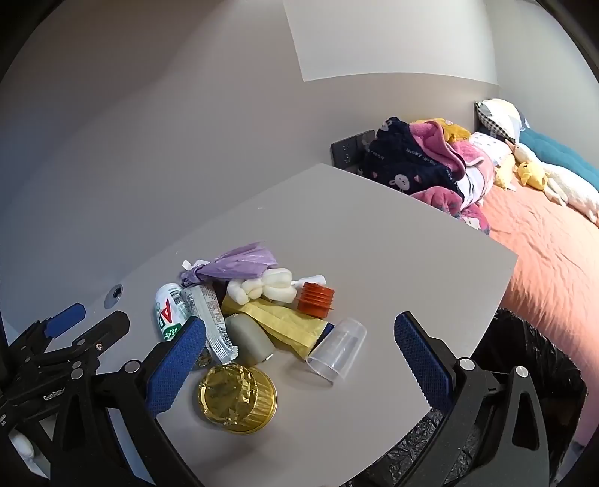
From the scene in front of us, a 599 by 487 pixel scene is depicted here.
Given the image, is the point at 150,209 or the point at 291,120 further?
the point at 291,120

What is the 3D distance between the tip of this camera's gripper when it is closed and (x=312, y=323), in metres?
0.112

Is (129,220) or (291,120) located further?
(291,120)

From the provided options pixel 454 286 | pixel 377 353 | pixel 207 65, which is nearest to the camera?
pixel 377 353

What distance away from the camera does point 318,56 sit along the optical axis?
0.391 meters

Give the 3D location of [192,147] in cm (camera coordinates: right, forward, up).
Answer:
(-20.5, 37.0, 19.8)

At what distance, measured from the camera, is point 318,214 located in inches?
15.87

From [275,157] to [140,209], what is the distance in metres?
0.312

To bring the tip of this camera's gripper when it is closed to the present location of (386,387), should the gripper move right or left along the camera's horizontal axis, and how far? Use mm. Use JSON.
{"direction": "right", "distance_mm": 82}

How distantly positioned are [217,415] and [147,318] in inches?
9.05

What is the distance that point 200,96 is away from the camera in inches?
12.63

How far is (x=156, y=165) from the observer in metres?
0.343

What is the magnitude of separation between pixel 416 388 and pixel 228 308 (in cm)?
22.4

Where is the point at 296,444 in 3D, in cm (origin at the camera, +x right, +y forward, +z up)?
(-0.4, 16.0, -18.1)

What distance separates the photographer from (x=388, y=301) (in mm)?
254

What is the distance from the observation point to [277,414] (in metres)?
0.186

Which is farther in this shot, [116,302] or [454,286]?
[116,302]

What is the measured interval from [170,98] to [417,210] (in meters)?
0.483

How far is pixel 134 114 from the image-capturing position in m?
0.266

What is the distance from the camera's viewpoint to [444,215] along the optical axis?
332mm

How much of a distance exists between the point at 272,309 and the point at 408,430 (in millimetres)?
192

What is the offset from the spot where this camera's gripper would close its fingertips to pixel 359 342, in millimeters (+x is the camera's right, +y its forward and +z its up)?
(56, 79, -52)

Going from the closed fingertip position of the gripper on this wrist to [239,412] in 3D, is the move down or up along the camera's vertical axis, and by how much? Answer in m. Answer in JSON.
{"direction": "down", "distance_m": 0.106}

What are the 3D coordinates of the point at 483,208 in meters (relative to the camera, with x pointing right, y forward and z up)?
(0.728, 0.693, 0.174)

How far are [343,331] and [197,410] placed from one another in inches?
7.48

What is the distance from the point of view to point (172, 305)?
0.269 meters

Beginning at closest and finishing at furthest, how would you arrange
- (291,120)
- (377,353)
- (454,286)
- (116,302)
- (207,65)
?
1. (377,353)
2. (454,286)
3. (207,65)
4. (116,302)
5. (291,120)
